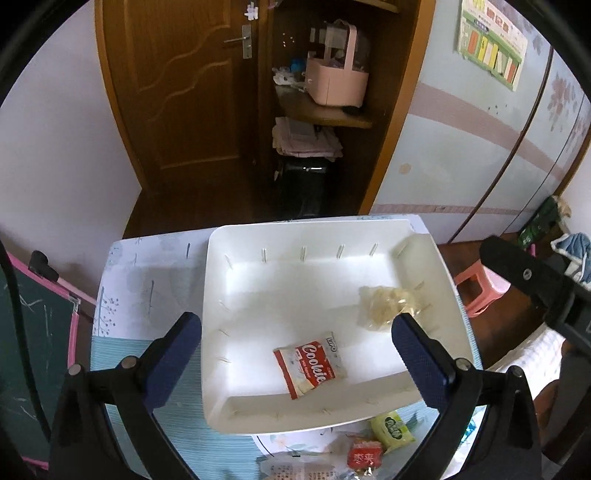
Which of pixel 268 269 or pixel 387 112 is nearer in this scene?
pixel 268 269

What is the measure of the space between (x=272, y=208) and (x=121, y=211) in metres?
0.935

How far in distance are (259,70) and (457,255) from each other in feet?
5.273

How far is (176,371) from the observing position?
77 millimetres

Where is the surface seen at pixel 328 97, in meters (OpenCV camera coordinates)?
(0.116, -0.509, 0.628)

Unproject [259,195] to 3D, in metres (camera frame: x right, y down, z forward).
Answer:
(-0.210, -0.342, 1.370)

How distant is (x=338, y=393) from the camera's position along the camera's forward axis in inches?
9.77

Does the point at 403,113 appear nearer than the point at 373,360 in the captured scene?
No

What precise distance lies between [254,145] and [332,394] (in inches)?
52.08

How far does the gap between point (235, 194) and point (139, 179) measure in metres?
0.706

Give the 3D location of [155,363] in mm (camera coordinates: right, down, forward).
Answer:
(-52, 42, 65)

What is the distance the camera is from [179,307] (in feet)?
1.000

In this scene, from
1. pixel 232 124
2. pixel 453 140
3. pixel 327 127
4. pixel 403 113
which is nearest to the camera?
pixel 403 113

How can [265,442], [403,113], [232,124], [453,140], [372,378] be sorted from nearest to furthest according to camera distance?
[265,442], [372,378], [403,113], [453,140], [232,124]

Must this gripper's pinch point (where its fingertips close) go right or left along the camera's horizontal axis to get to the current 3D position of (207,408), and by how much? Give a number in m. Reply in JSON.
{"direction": "left", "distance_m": 0.081}

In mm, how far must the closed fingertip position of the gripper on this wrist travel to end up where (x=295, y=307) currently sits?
194

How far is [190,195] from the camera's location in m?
1.341

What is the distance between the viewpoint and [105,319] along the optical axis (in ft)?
0.895

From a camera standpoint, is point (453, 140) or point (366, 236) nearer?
point (366, 236)

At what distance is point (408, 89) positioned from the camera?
0.451 meters

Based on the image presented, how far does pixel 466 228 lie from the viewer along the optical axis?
3.746 feet

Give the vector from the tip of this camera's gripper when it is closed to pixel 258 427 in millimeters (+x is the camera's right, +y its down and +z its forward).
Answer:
(-35, 140, 41)

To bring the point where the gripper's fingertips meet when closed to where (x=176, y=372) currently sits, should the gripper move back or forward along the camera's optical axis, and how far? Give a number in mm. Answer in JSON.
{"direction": "back", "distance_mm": 53}

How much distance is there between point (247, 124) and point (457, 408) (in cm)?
135.6

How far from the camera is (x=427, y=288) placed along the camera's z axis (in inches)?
11.77

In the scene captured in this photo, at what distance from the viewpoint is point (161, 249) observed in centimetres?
35.9

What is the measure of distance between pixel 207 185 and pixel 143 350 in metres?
1.316
